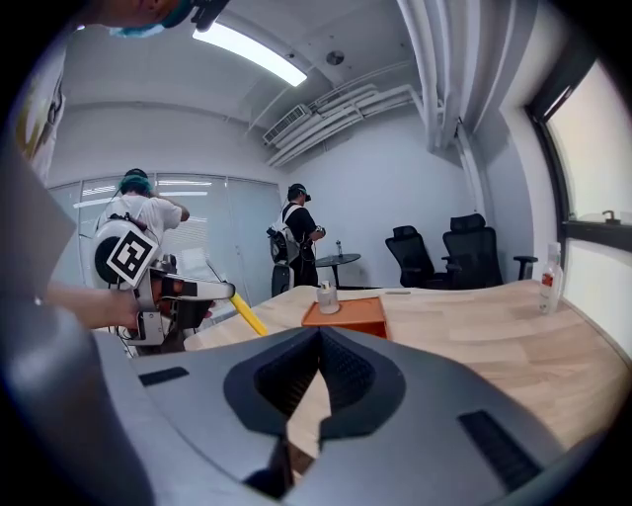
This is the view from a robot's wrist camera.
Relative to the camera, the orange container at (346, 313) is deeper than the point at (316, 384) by 0.16 m.
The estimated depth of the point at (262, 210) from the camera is 2.58 m.
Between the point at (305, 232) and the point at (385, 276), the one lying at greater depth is the point at (385, 276).
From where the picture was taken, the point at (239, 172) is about 2.23 m away.
